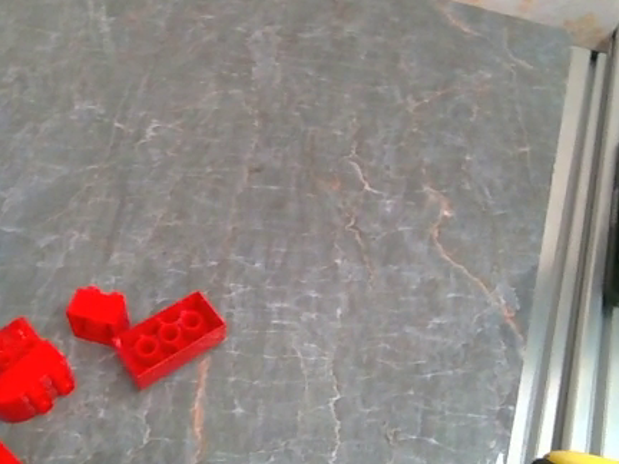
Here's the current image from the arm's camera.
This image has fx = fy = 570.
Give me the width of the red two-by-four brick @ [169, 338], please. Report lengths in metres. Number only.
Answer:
0.035
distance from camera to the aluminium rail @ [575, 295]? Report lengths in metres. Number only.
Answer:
0.408
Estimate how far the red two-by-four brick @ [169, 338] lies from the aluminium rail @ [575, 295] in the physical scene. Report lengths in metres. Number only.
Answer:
0.294
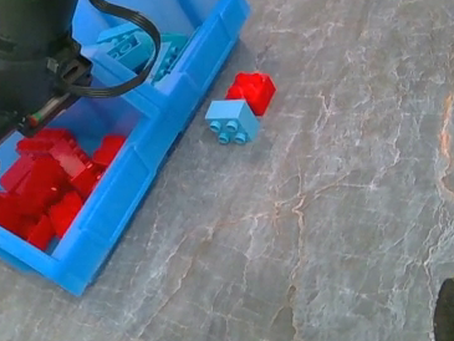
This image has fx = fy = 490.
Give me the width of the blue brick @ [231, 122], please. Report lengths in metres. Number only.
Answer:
0.044
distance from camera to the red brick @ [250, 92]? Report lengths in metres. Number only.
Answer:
0.415
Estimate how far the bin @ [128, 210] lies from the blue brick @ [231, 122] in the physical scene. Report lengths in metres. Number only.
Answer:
0.107
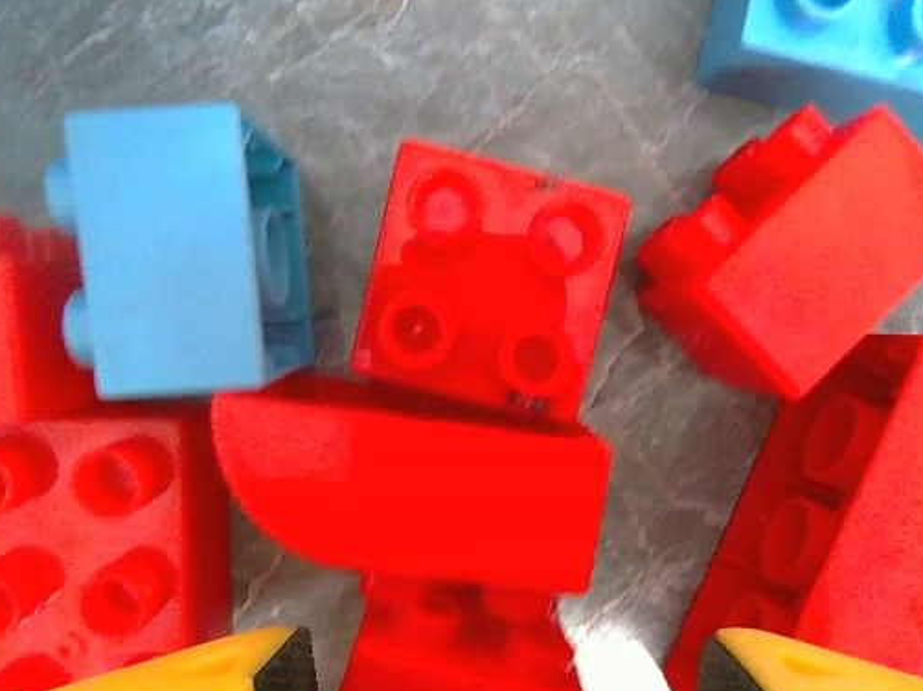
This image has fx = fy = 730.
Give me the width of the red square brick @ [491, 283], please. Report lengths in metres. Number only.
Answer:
0.031
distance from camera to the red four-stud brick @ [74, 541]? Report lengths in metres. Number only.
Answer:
0.095
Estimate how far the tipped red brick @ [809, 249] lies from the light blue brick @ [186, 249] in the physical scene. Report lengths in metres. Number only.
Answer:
0.072
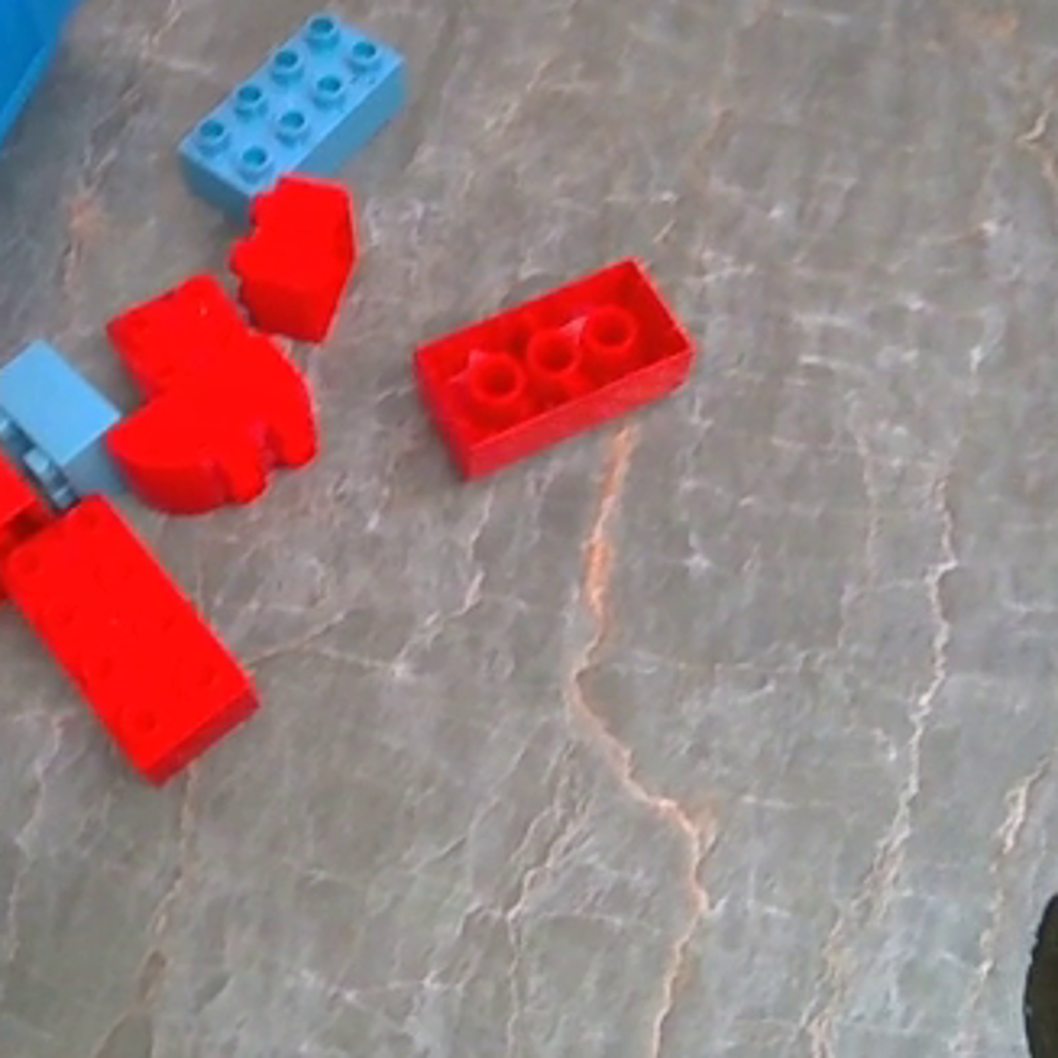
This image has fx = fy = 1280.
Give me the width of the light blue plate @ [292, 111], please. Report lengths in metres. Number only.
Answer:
0.036
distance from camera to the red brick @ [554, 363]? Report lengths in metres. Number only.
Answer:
0.324
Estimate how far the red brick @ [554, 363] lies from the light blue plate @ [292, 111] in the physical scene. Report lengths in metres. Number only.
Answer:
0.106
